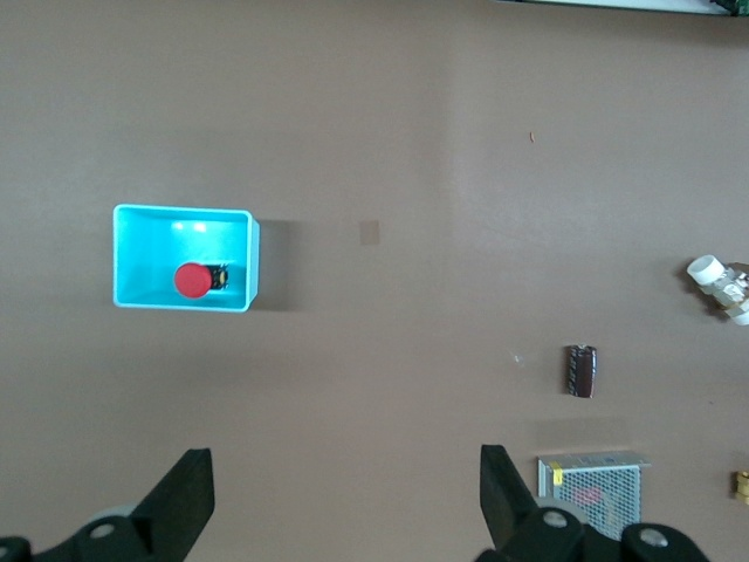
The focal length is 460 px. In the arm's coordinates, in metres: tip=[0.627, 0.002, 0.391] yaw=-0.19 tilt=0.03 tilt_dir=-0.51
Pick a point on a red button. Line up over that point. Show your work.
Red button: pixel (193, 280)
Going straight down, the gripper lands at: (362, 305)
Error right in the image ≈ -0.174 m
Error up in the image ≈ 0.042 m
Image right, in the arm's axes = (cos(yaw), sin(yaw)) = (cos(-0.19), sin(-0.19)) = (0.982, -0.189)
Image up, in the arm's axes = (-sin(yaw), cos(yaw)) = (0.189, 0.982)
Move = error right * image right + error up * image up = -0.174 * (0.982, -0.189) + 0.042 * (0.189, 0.982) = (-0.163, 0.074) m
New position = tip + move = (0.627, 0.002) + (-0.163, 0.074) = (0.464, 0.076) m
Distance to move = sqrt((-0.163)^2 + 0.074^2) = 0.179 m
Lined up to begin with (within 0.02 m)? 0.179 >= 0.02, so no
